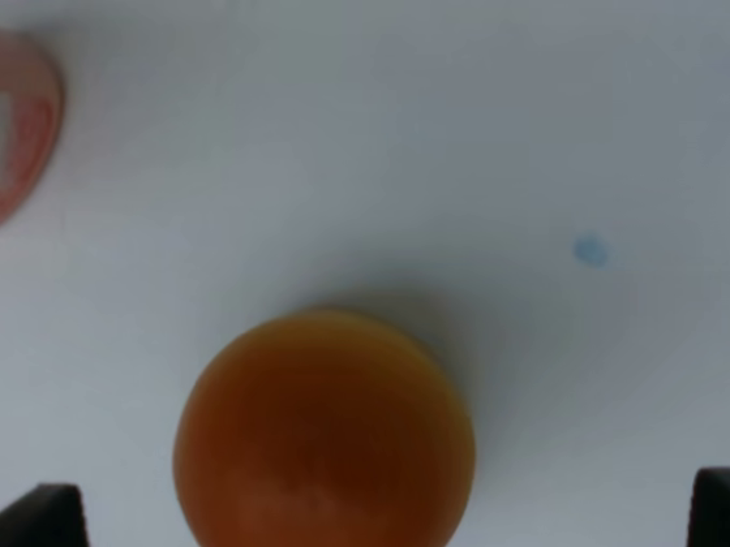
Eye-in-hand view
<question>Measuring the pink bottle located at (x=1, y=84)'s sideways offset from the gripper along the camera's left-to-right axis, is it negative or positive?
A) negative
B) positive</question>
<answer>A</answer>
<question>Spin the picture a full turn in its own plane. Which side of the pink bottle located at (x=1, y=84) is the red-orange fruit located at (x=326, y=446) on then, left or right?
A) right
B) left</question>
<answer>A</answer>
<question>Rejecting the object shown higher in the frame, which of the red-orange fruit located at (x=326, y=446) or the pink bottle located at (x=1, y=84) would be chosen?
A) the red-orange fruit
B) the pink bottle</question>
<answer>A</answer>
